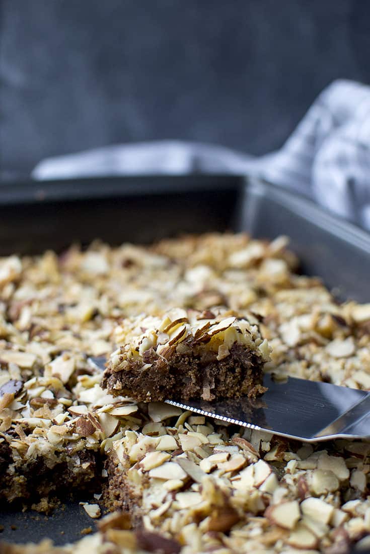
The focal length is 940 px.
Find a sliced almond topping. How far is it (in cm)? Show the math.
Pixel: (168, 471)
Edge pixels: (149, 471), (185, 472)
Span in pixels = √((185 - 149)² + (472 - 471)²) = 36 px
Physical span ≈ 1.3 cm
Distance from the camera = focal length · physical span / span in pixels = 940 · 1.3 / 36 = 33.9 cm
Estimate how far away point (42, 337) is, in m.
0.42
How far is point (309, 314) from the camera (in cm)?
44.7
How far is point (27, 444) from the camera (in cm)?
35.8
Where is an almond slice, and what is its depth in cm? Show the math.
Pixel: (284, 514)
Edge pixels: (265, 515), (300, 513)
Span in pixels = √((300 - 265)² + (515 - 513)²) = 35 px
Physical span ≈ 1.2 cm
Distance from the camera = focal length · physical span / span in pixels = 940 · 1.2 / 35 = 32.2 cm
